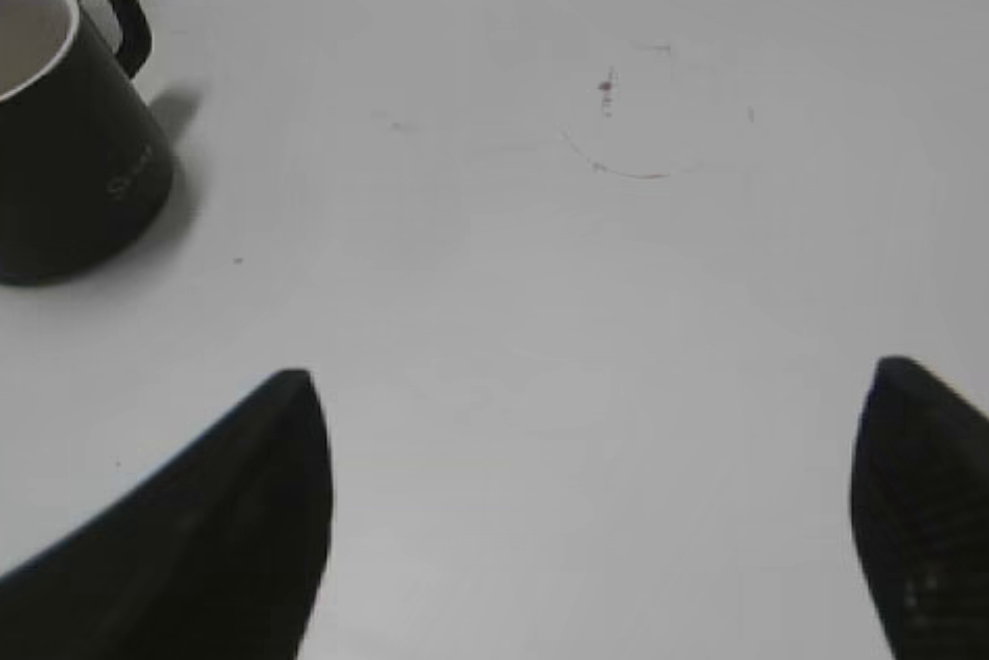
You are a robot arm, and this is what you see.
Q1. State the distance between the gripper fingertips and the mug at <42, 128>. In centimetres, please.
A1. 30.5 cm away.

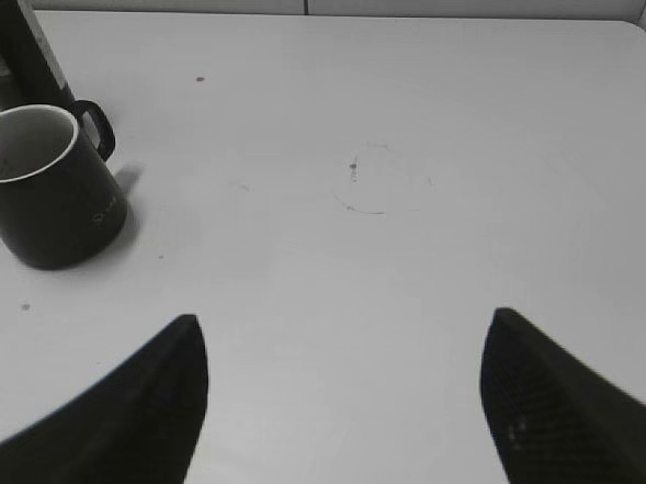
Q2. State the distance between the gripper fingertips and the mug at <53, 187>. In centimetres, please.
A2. 30.4 cm away.

